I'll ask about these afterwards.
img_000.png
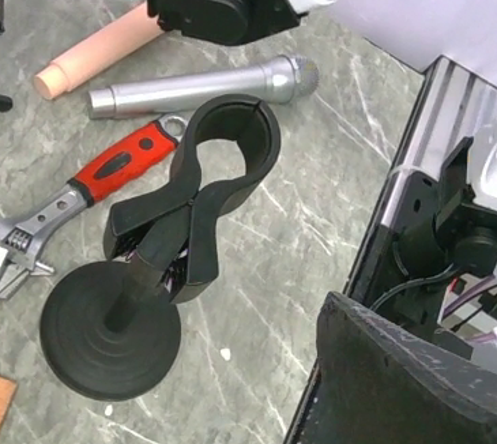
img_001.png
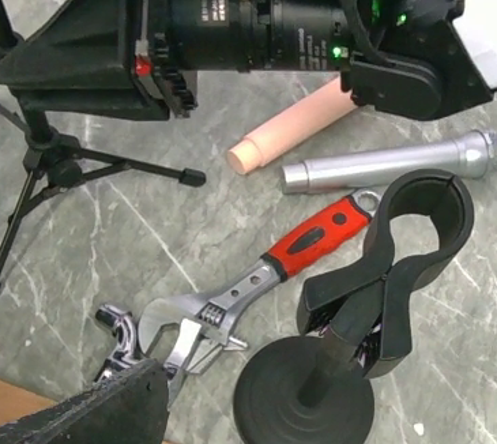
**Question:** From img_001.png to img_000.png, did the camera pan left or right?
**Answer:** right

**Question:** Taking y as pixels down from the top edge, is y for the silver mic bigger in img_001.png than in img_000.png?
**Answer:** yes

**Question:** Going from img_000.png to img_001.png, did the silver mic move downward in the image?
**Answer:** yes

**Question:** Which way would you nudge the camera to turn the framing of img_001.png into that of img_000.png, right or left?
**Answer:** right

